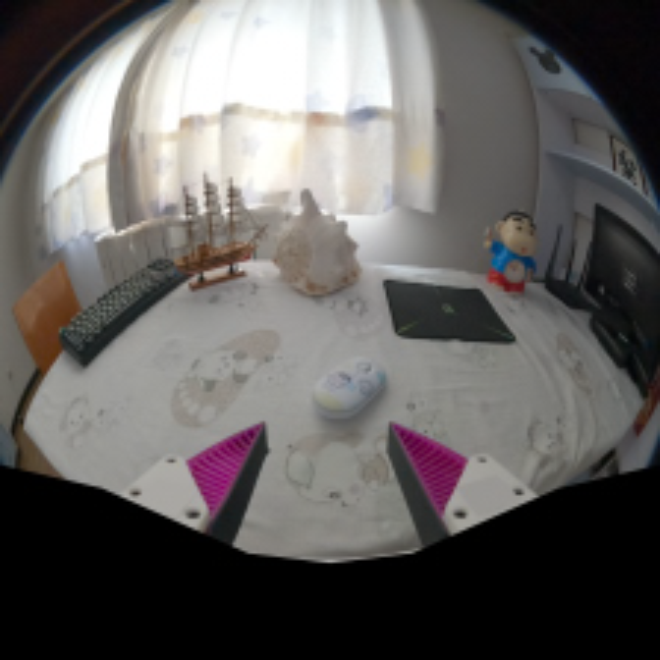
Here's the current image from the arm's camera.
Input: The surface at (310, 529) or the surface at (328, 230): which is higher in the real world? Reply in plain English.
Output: The surface at (328, 230) is higher.
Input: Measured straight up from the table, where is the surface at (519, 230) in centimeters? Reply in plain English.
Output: It's 17.7 cm up.
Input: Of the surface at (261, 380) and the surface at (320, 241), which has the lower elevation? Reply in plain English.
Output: It's the surface at (261, 380).
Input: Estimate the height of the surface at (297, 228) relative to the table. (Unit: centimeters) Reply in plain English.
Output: It's 11.1 cm up.
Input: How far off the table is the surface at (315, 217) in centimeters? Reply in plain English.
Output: Its height is 13.3 cm.
